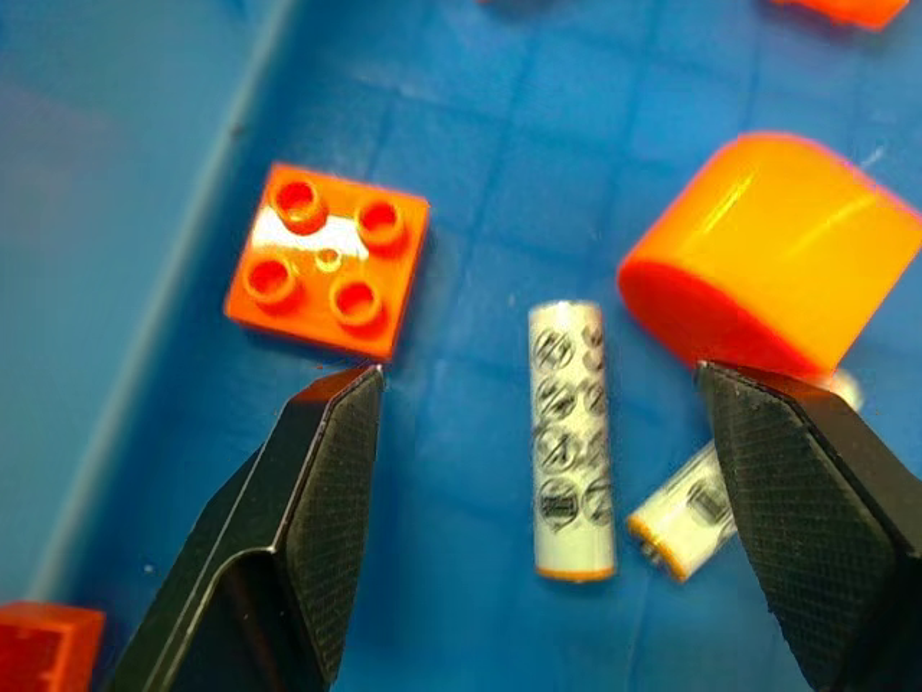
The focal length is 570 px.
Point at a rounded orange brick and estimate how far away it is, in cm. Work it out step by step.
Location: (772, 253)
Edge pixels: (678, 198), (860, 329)
Apparent span = sqrt((860 - 678)**2 + (329 - 198)**2) = 224 px
True span ~ 3.5 cm
Distance = focal length * true span / apparent span = 570 * 3.5 / 224 = 8.9 cm
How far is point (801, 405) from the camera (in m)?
0.075
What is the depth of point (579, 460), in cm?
9.9
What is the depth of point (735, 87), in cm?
13.0
